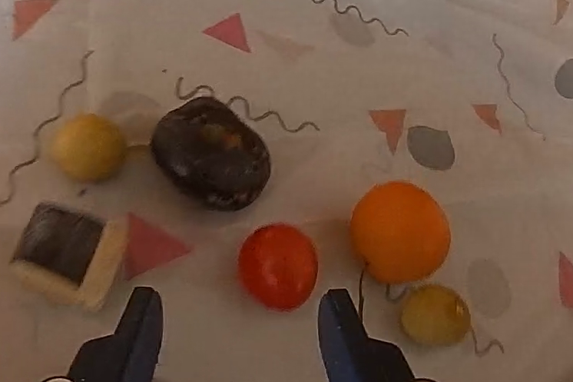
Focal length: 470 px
Suppose a robot must pull the bright orange round fruit at (397, 228), not push it, so it ends up further off-centre in the image. Which side of the bright orange round fruit at (397, 228) should the gripper hold, right or left?
right
Does the smaller yellowish round fruit at (90, 148) lie within pixel columns 0 to width / 2?
yes
After turning the image a quarter turn counterclockwise, would the smaller yellowish round fruit at (90, 148) sit above or below the bright orange round fruit at (397, 228)?
below
